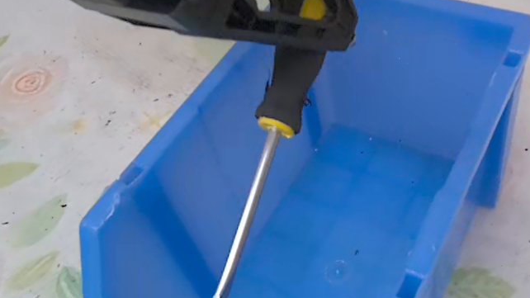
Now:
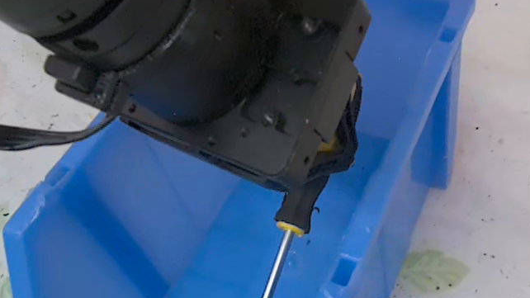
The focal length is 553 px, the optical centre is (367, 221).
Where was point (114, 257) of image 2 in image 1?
[174, 255]
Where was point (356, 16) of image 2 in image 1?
moved
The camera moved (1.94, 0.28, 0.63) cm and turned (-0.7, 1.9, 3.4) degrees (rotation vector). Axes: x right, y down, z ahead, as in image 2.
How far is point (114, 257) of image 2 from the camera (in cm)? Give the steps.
Same point in image 1: (174, 255)
Lens distortion: small
With the camera's turn undone = (174, 255) rotated by (0.7, -1.9, -3.4) degrees = (156, 261)
Parallax in x = 156 - 114 = 42 px
Pixels from centre = 156 - 367 = -211 px
Depth = (focal length · move right - pixels from centre · move ahead) / parallax = (553 · 1.94 - (-211) · 0.63) / 42 = (1072.82 - (-132.93)) / 42 = 1205.75 / 42 = 28.7 cm
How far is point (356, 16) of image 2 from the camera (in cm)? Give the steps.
Same point in image 1: it moved, so can't triangulate
Estimated depth ≈ 18.8 cm
